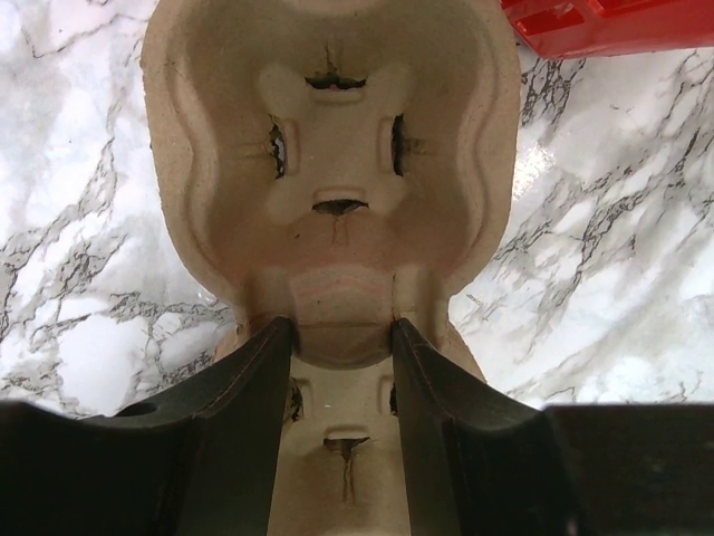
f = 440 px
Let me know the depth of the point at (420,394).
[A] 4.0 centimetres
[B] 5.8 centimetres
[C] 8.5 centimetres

C

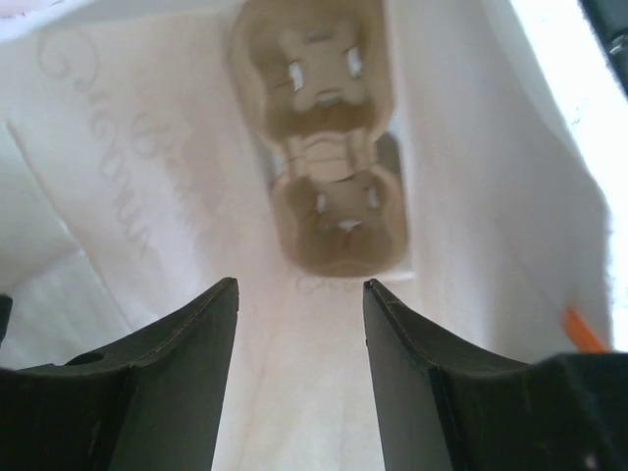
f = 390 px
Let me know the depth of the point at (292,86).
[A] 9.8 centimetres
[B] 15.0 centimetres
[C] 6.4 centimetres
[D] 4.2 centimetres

B

